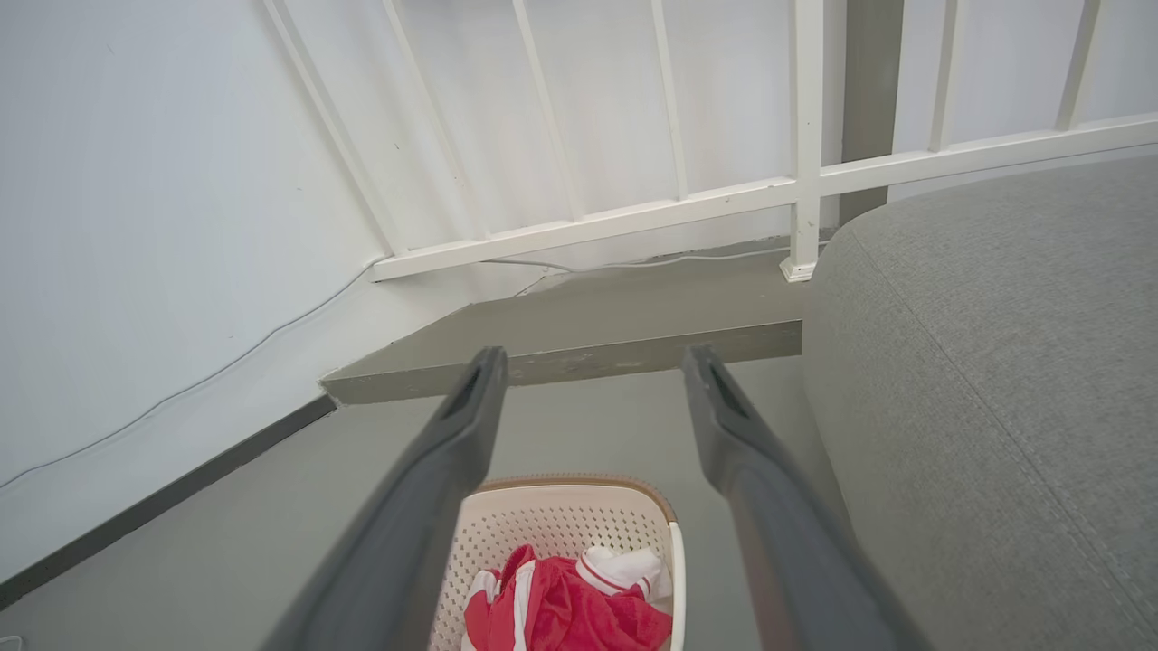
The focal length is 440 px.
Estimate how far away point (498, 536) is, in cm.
52.2
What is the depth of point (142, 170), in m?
0.68
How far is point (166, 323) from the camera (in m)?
0.76
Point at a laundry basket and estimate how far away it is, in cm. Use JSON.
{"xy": [564, 514], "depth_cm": 50.6}
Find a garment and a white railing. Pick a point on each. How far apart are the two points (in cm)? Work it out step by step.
Garment: at (556, 604), depth ≈ 43.2 cm
White railing: at (1075, 138), depth ≈ 62.0 cm
Offset across the image ≈ 93.7 cm
Depth offset = 62.0 − 43.2 = 18.8 cm
Distance = √(offset across the image² + depth offset²) = √(93.7² + 18.8²) = 95.6 cm
